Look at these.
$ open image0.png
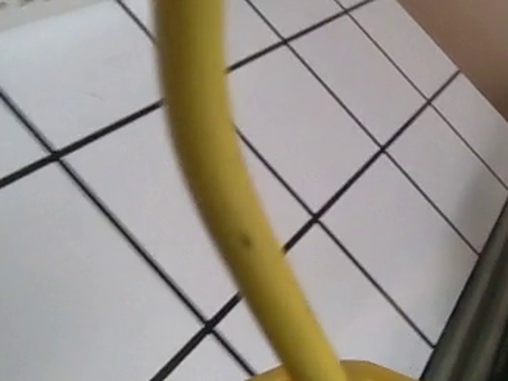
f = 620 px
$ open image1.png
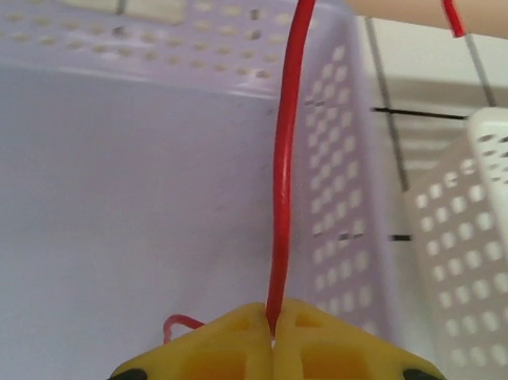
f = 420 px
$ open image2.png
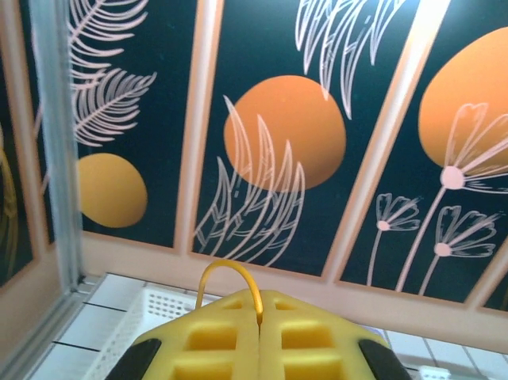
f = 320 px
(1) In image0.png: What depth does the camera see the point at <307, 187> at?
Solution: 0.354 m or so.
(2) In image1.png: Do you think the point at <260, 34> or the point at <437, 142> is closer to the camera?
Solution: The point at <260, 34> is closer to the camera.
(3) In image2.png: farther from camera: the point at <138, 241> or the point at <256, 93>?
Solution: The point at <138, 241> lies farther out.
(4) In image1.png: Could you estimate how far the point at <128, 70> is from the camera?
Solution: It's roughly 0.258 m from the lens.
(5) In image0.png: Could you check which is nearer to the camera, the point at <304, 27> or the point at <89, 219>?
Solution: The point at <89, 219> is closer to the camera.
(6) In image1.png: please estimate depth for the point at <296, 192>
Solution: It's 0.259 m away.
